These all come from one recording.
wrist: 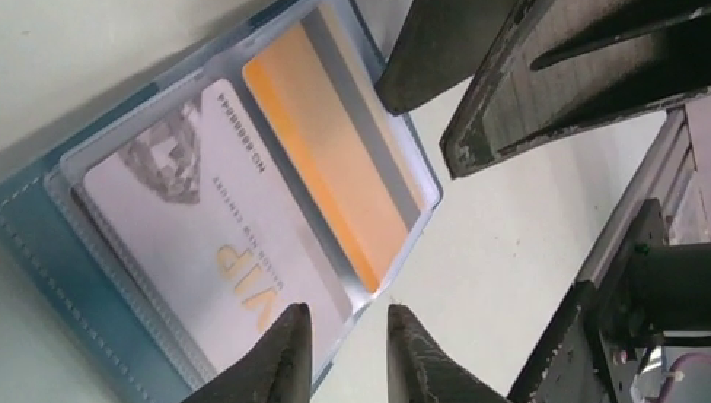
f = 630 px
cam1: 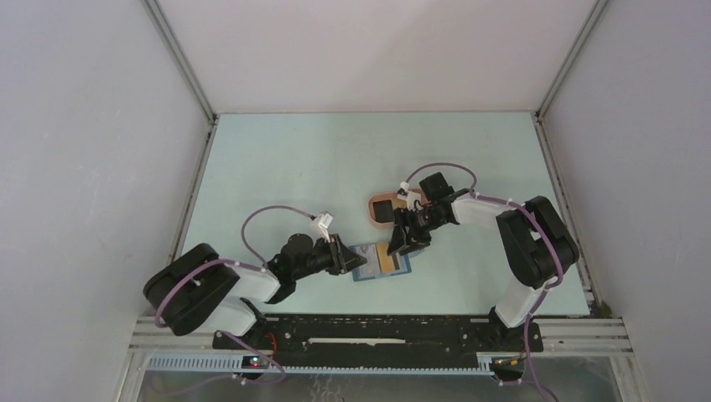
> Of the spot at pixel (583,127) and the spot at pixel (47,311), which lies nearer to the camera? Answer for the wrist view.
Closer: the spot at pixel (47,311)
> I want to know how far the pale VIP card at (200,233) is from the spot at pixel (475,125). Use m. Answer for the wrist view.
About 0.081 m.
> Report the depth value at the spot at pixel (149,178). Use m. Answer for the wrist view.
Estimated at 0.154 m.
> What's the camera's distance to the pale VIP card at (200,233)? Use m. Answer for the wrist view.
I'd say 0.164 m.
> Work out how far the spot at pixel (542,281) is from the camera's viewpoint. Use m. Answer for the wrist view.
Roughly 0.354 m.
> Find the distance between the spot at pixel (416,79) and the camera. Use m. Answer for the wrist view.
I'd estimate 0.234 m.
